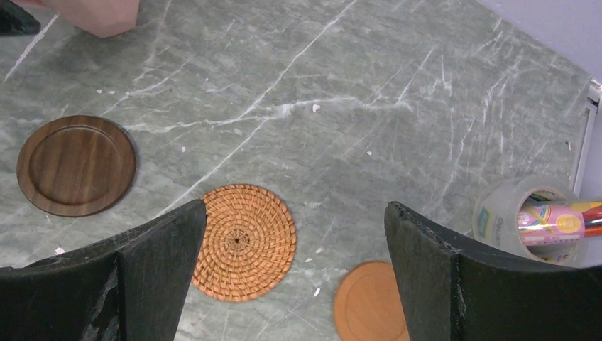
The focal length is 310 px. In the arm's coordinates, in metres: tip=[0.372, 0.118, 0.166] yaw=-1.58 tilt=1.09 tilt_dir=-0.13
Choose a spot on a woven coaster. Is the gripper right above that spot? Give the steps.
Woven coaster: at (249, 241)
Spot straight below the gripper: (267, 221)
Error right in the image ≈ -0.017 m
Error up in the image ≈ -0.019 m
Image right, in the arm's axes = (cos(yaw), sin(yaw)) = (cos(-1.58), sin(-1.58)) = (-0.009, -1.000)
Image up, in the arm's axes = (-sin(yaw), cos(yaw)) = (1.000, -0.009)
Move = error right × image right + error up × image up = -0.017 × (-0.009, -1.000) + (-0.019) × (1.000, -0.009) = (-0.019, 0.017) m
New position = tip + move = (0.372, 0.118) + (-0.019, 0.017) = (0.353, 0.135) m
Length of the move = √((-0.019)² + 0.017²) = 0.025 m
Lined up (within 0.02 m)? 0.025 ≥ 0.02, so no
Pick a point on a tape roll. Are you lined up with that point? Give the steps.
Tape roll: at (505, 195)
Spot straight below the gripper: (267, 221)
Error right in the image ≈ 0.250 m
Error up in the image ≈ 0.026 m
Image right, in the arm's axes = (cos(yaw), sin(yaw)) = (cos(-1.58), sin(-1.58)) = (-0.009, -1.000)
Image up, in the arm's axes = (-sin(yaw), cos(yaw)) = (1.000, -0.009)
Move = error right × image right + error up × image up = 0.250 × (-0.009, -1.000) + 0.026 × (1.000, -0.009) = (0.024, -0.250) m
New position = tip + move = (0.372, 0.118) + (0.024, -0.250) = (0.396, -0.132) m
Length of the move = √(0.024² + (-0.250)²) = 0.251 m
Lined up (within 0.02 m)? 0.251 ≥ 0.02, so no
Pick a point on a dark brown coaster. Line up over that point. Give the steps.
Dark brown coaster: at (76, 163)
Spot straight below the gripper: (267, 221)
Error right in the image ≈ -0.167 m
Error up in the image ≈ 0.046 m
Image right, in the arm's axes = (cos(yaw), sin(yaw)) = (cos(-1.58), sin(-1.58)) = (-0.009, -1.000)
Image up, in the arm's axes = (-sin(yaw), cos(yaw)) = (1.000, -0.009)
Move = error right × image right + error up × image up = -0.167 × (-0.009, -1.000) + 0.046 × (1.000, -0.009) = (0.048, 0.167) m
New position = tip + move = (0.372, 0.118) + (0.048, 0.167) = (0.420, 0.285) m
Length of the move = √(0.048² + 0.167²) = 0.174 m
Already lined up (within 0.02 m)? 0.174 ≥ 0.02, so no
